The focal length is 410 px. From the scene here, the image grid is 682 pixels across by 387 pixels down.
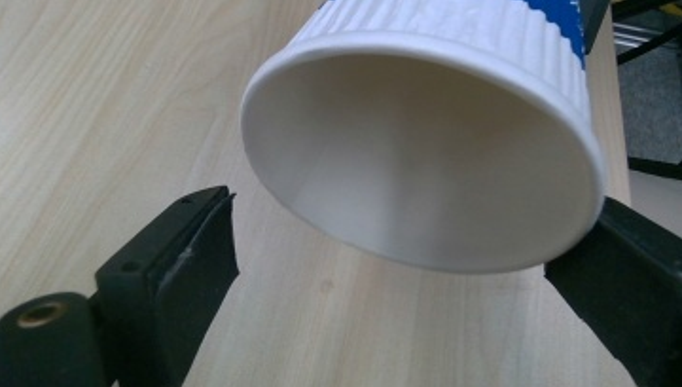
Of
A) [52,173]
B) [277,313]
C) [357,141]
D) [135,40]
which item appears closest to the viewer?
[357,141]

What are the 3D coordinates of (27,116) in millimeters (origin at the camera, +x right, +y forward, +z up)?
(-166, 219, 41)

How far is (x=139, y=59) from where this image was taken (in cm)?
23.8

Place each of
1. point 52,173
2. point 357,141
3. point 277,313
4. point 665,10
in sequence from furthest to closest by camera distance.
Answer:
point 665,10
point 52,173
point 277,313
point 357,141

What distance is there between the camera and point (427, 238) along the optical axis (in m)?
0.110

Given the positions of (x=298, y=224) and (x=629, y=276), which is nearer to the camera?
(x=629, y=276)

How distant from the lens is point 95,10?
25.1 cm

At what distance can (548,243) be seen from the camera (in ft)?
0.261

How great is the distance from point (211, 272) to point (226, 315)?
109 mm

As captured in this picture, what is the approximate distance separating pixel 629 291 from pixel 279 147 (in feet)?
0.252

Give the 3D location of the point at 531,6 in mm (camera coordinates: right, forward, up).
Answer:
(36, 76, 35)

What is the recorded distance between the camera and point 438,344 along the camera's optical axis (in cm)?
18.4

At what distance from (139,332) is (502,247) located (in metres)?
0.081

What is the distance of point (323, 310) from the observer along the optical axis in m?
0.187

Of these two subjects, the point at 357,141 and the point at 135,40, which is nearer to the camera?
the point at 357,141

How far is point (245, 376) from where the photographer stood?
17.5 centimetres

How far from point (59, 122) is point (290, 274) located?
0.487 feet

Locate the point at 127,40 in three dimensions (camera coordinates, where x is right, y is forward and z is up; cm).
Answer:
(-12.6, 24.3, 9.1)

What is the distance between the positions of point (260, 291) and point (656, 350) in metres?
0.152

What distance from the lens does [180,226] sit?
0.258 feet

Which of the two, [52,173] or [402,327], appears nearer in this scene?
[402,327]

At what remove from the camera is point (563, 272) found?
0.286 feet

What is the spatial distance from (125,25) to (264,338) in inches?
7.97
